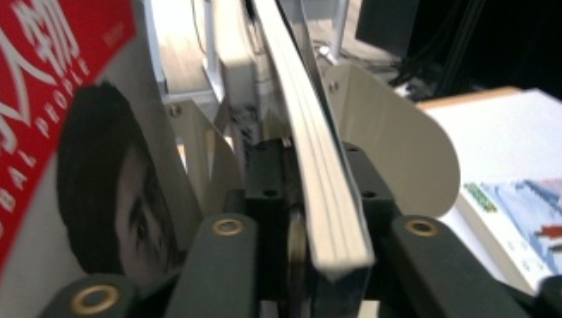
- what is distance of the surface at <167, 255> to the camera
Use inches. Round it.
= 9
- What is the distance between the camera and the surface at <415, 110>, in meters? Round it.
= 0.25
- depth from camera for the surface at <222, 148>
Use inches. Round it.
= 11
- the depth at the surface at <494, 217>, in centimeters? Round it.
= 39
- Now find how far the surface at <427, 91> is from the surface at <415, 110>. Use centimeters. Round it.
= 194
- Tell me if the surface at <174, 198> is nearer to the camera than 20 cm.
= no
